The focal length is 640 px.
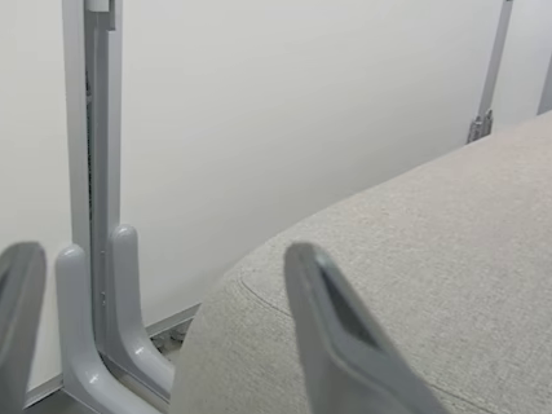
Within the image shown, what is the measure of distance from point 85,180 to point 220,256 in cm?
29.0

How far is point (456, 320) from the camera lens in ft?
1.287

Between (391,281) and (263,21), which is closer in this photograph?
(391,281)

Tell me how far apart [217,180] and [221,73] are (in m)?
0.144

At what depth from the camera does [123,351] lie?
765mm

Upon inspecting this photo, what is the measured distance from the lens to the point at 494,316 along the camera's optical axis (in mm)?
392

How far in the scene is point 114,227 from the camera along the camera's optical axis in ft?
2.350

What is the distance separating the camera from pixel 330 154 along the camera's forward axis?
1.070m

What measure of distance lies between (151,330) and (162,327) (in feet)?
0.062

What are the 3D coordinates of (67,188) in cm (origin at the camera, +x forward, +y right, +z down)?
(64.5, -21.8, -2.0)

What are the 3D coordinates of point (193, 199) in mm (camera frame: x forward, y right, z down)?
(821, -107, -10)

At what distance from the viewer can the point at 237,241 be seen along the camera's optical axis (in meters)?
0.931

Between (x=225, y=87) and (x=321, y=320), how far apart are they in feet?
2.444

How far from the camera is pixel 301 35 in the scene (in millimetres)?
905

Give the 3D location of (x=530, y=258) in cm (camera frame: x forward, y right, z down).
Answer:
(45.1, 16.9, 3.4)

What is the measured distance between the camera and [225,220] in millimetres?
890

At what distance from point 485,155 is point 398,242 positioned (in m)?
0.267

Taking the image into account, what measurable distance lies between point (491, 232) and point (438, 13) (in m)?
0.848

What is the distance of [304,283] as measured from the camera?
89 millimetres
